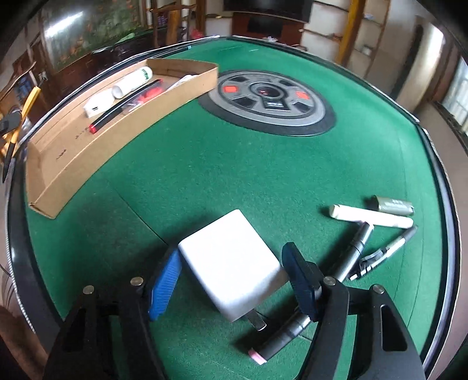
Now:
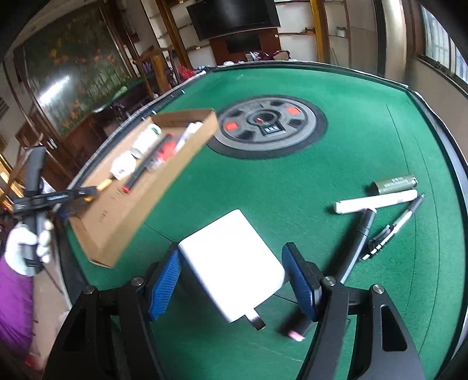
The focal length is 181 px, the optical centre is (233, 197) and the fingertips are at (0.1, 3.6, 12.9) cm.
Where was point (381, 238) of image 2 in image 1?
[372, 260]
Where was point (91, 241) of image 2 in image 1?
[40, 181]
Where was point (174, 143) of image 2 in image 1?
[161, 90]
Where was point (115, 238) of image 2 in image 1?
[60, 182]
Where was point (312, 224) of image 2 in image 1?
[302, 222]
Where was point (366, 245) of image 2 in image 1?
[357, 263]
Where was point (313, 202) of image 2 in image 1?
[307, 197]
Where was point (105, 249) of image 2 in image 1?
[47, 193]
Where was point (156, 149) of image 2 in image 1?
[140, 92]
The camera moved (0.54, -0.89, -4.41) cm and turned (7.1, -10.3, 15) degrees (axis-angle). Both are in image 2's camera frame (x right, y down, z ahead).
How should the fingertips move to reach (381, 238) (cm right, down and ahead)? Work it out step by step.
Match in image 1: (372, 260)
Lens distortion: too large to triangulate
Depth ≈ 12.8 cm
Right of the camera ≈ 14.5 cm
Down from the camera ≈ 4.1 cm
Offset = (right, down, depth) - fingertips = (14.5, 4.1, 12.8) - (0.1, 3.6, 12.9) = (14.4, 0.5, -0.1) cm
If I closed now, would that point be between the fingertips? no
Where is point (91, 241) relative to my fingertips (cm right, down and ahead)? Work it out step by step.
Match in image 1: (40, 181)
Lens distortion: too large to triangulate
Depth ≈ 21.1 cm
Right of the camera ≈ -22.2 cm
Down from the camera ≈ 6.9 cm
Offset = (right, down, depth) - fingertips = (-22.2, 6.9, 21.1) - (0.1, 3.6, 12.9) = (-22.3, 3.3, 8.2) cm
If I closed now, would that point be between the fingertips? no
